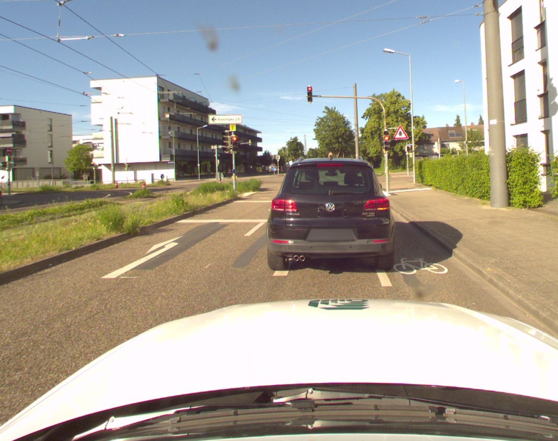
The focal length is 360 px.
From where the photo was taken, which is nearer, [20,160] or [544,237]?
[544,237]

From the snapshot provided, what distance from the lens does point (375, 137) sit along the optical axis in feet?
153

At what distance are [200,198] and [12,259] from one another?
30.0 ft

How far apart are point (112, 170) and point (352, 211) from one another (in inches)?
2440

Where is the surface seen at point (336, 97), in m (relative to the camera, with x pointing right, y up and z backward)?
(3.14, 6.53, -18.74)

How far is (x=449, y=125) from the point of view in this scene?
70.0 metres

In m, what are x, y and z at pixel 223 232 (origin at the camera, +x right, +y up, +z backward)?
(-1.23, -0.23, -8.93)

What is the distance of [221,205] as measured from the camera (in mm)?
14888

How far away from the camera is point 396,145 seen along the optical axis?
46486mm

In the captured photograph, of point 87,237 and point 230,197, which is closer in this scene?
point 87,237

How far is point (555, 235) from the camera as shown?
603 cm

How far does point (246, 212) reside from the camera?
41.0 ft

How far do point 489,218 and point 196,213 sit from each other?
8780 mm

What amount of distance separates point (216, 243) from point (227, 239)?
25 centimetres

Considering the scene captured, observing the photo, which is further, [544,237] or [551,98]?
[551,98]

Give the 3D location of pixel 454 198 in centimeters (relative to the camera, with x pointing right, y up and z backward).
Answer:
(660, 76, -1289)

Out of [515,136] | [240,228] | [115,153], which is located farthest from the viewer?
[115,153]

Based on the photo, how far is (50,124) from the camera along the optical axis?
71571 millimetres

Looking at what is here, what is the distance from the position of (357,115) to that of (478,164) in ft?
129

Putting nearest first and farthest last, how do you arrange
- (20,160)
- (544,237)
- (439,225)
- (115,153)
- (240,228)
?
(544,237)
(439,225)
(240,228)
(115,153)
(20,160)

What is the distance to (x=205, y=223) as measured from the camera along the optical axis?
402 inches

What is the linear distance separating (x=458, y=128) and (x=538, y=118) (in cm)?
6223

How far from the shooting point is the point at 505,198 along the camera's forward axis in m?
9.80
